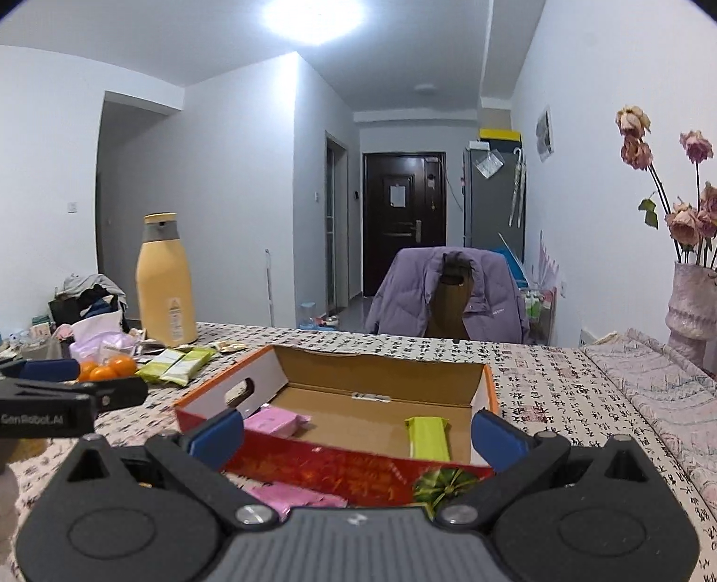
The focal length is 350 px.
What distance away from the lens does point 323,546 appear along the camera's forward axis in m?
0.044

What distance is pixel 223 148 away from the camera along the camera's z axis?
117.82 inches

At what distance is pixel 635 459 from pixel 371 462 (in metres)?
0.237

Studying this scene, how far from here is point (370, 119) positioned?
14.862ft

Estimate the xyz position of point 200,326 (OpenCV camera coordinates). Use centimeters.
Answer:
(-44.6, 9.2, 91.4)

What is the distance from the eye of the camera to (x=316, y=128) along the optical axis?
10.912 feet

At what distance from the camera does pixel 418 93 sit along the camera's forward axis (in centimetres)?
378.3

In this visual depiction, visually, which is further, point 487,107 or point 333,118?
point 333,118

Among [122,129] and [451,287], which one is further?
[122,129]

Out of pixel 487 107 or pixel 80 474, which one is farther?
pixel 487 107

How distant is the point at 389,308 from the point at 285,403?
90.9cm

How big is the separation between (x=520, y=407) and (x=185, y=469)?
504 mm

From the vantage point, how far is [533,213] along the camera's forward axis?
8.435 feet

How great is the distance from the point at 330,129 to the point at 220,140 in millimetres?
1296

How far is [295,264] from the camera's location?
3070mm

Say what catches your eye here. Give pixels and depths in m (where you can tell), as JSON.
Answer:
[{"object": "open red-and-orange cardboard box", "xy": [484, 390]}, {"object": "pink snack packet", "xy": [276, 422], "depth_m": 0.391}, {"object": "green snack bar", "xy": [427, 436], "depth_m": 0.364}, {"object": "tall yellow flask", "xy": [165, 282], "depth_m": 0.706}]

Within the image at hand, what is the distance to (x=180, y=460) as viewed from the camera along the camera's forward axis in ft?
0.217

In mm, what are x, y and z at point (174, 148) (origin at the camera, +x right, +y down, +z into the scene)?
(-1925, -1570, 3126)
